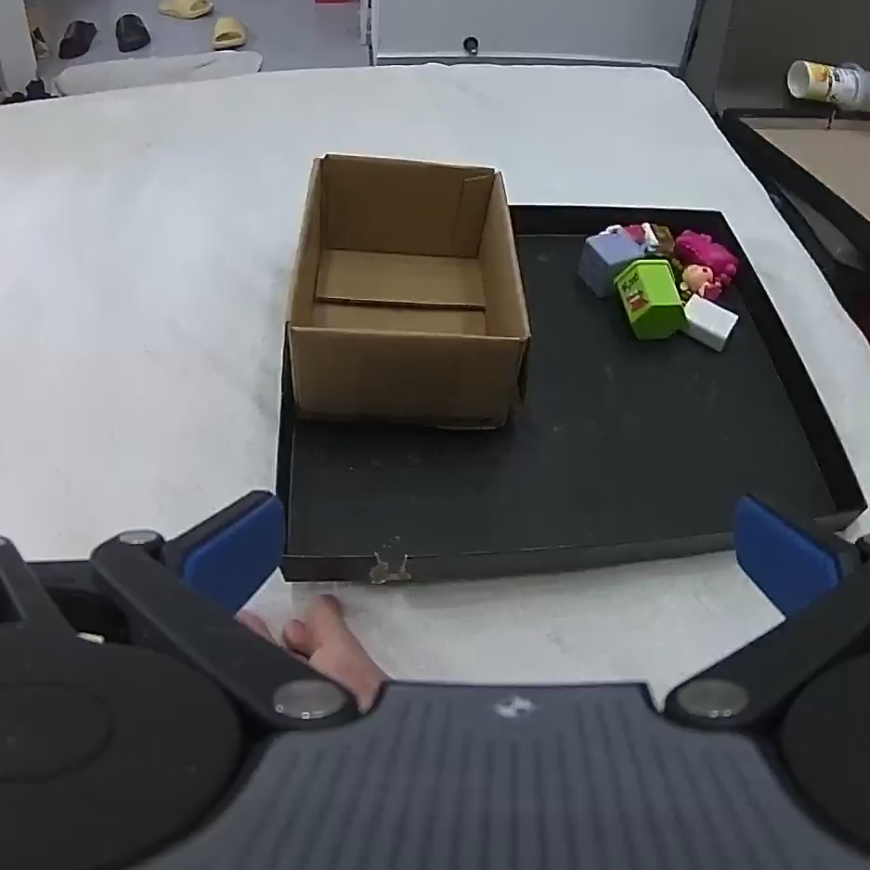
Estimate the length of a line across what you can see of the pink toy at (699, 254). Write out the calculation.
True span ≈ 6.9 cm
Edges: (676, 236), (732, 279)
Apparent span = sqrt((732 - 676)^2 + (279 - 236)^2) = 71 px
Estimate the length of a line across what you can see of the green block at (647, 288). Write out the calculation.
True span ≈ 6.9 cm
Edges: (637, 262), (667, 336)
Apparent span = sqrt((667 - 637)^2 + (336 - 262)^2) = 80 px
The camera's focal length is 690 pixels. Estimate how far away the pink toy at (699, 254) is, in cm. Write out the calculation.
Distance = focal length * true span / apparent span = 690 * 6.9 / 71 = 67.1 cm
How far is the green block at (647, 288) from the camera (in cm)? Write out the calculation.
Distance = focal length * true span / apparent span = 690 * 6.9 / 80 = 59.5 cm
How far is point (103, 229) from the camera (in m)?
0.634
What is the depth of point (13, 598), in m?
0.064
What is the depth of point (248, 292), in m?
0.587
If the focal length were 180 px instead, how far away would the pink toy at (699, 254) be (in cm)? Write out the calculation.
Distance = focal length * true span / apparent span = 180 * 6.9 / 71 = 17.5 cm
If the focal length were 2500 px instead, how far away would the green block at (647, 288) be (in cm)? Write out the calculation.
Distance = focal length * true span / apparent span = 2500 * 6.9 / 80 = 215.6 cm
